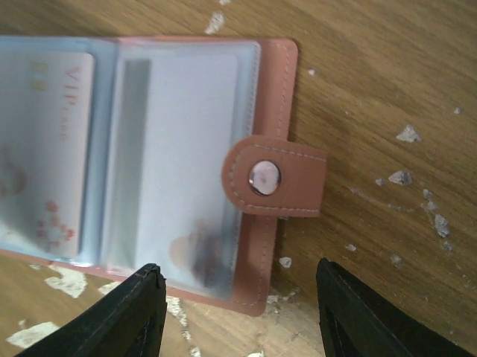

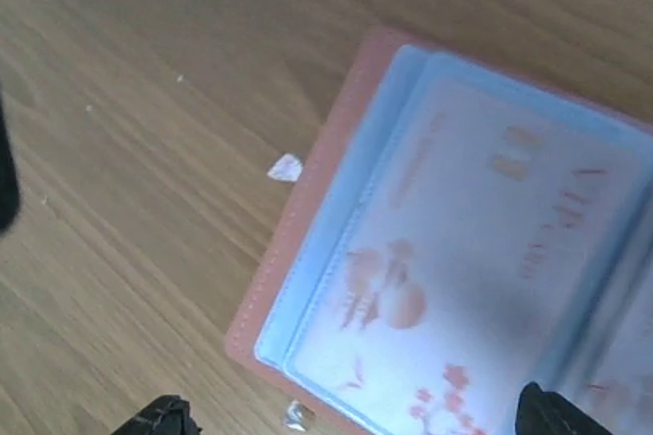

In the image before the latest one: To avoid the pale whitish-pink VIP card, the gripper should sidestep right.
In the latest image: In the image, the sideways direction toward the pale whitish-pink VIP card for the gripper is right.
